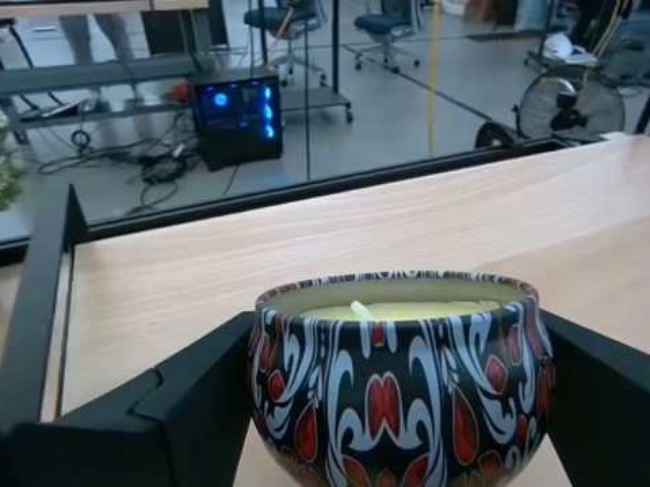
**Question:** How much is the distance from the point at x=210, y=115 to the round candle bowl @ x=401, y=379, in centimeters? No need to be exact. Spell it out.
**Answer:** Two hundred forty-five centimetres.

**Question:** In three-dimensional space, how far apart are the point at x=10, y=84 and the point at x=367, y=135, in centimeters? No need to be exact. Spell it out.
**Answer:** One hundred eighty-four centimetres.

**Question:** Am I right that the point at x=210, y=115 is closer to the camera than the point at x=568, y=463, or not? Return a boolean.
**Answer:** False

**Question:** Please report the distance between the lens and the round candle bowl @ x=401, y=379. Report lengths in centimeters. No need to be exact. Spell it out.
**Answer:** Six centimetres.

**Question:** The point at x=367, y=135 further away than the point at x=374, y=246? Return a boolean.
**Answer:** True

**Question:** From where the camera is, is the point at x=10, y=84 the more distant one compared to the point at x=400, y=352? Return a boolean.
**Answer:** True

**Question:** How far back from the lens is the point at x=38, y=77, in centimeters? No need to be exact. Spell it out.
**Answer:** Two hundred twenty-six centimetres.

